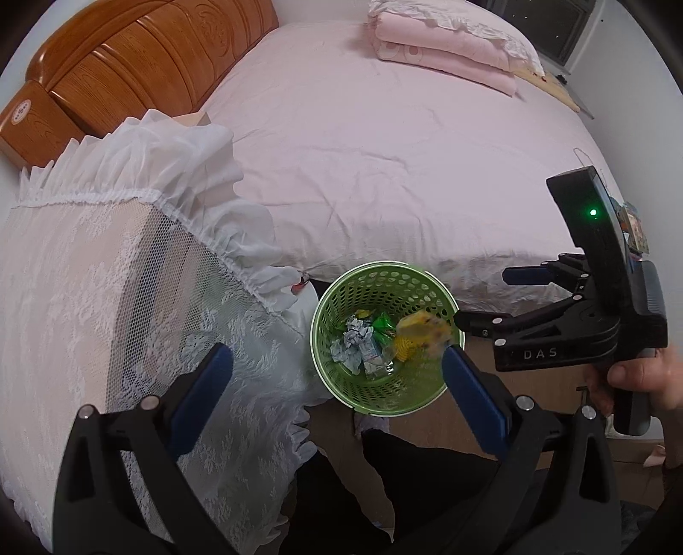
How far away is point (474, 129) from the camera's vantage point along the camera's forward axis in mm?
638

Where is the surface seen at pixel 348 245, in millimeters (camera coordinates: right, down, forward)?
(23, -64, 515)

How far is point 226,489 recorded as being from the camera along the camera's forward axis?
27.4 cm

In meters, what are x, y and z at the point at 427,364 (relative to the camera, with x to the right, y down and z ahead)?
(0.187, 0.180, 0.503)

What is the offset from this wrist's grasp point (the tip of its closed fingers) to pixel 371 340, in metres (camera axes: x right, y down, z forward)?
(0.080, 0.110, 0.461)

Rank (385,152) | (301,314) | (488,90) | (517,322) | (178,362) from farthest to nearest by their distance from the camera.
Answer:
(488,90)
(385,152)
(301,314)
(178,362)
(517,322)

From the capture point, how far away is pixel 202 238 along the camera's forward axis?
0.690ft

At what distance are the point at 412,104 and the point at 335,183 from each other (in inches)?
16.93

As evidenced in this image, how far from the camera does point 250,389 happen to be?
1.216ft

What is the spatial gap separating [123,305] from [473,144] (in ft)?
2.71

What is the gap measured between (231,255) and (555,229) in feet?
2.51

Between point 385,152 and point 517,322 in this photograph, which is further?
point 385,152

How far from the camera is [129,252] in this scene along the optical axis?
145 mm

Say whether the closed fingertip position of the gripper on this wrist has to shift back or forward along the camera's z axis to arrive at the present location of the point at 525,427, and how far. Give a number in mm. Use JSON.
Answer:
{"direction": "back", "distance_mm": 77}

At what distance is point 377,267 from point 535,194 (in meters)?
0.55

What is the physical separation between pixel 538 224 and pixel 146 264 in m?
0.77

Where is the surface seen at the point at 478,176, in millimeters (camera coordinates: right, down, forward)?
(360, -257, 564)

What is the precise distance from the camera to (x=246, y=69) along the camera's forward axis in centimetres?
73.5

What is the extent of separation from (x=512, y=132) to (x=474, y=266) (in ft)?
1.96

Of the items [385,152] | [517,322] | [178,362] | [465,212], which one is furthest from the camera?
[385,152]

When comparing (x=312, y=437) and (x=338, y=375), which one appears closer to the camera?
(x=338, y=375)

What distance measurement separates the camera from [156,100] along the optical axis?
45.0 cm

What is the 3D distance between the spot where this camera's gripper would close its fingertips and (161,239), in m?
0.15

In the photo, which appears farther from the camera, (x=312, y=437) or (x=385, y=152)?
(x=312, y=437)

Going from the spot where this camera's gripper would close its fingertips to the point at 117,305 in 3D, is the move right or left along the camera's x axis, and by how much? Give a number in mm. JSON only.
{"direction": "left", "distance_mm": 151}

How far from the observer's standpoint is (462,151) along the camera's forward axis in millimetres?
596

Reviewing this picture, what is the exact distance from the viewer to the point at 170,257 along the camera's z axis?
7.07 inches
